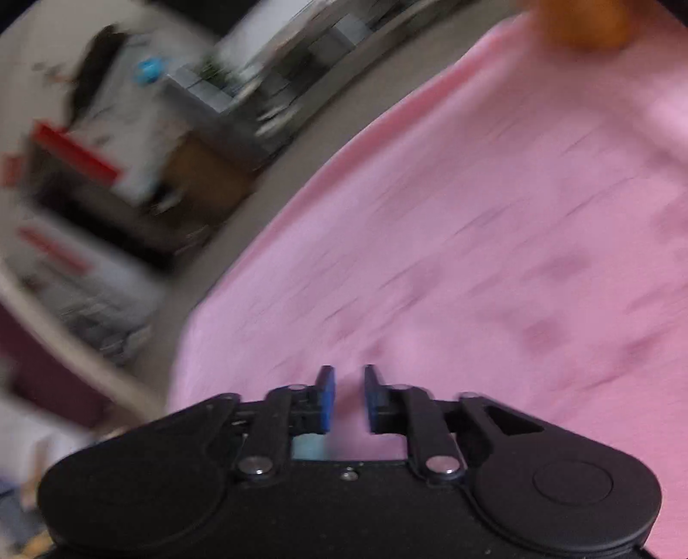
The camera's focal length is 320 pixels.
The estimated depth of the surface at [183, 272] from the camera is 2624 mm.
Between the surface at [183, 272] and the surface at [188, 205], the distance is 833 mm.
The surface at [480, 50] and the surface at [524, 364] sit about 282 mm from each other.
